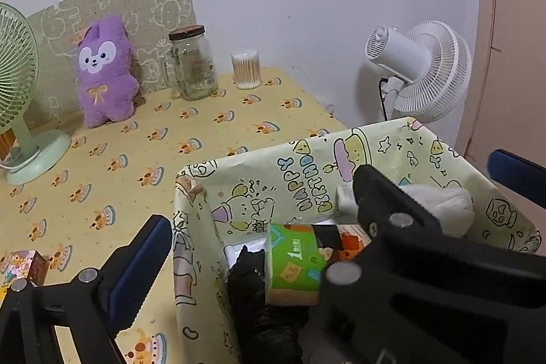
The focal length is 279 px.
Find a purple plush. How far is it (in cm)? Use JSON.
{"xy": [106, 74], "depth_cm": 45.9}
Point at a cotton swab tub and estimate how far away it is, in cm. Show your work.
Pixel: (247, 69)
Edges: (233, 72), (260, 68)
Apparent span = sqrt((260 - 233)^2 + (72 - 68)^2) = 27 px
True span ≈ 5.7 cm
Depth = focal length * true span / apparent span = 279 * 5.7 / 27 = 58.9 cm
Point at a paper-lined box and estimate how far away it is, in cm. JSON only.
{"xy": [317, 168], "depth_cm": 20.9}
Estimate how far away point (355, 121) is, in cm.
88.7
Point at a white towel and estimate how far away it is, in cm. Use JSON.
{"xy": [439, 199], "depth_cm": 14.8}
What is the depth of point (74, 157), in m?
0.399
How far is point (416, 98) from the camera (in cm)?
63.1
